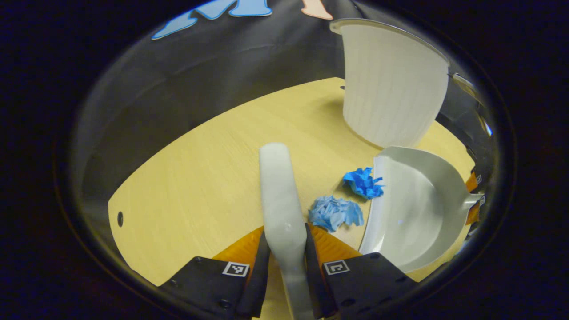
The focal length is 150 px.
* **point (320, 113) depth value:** 32.0 cm
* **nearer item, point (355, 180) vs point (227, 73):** point (355, 180)
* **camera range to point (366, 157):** 21.4 cm
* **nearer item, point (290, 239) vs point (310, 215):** point (290, 239)
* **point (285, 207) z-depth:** 12.2 cm
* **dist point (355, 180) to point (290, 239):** 10.7 cm
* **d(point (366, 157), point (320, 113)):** 17.3 cm
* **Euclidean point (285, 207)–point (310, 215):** 5.0 cm
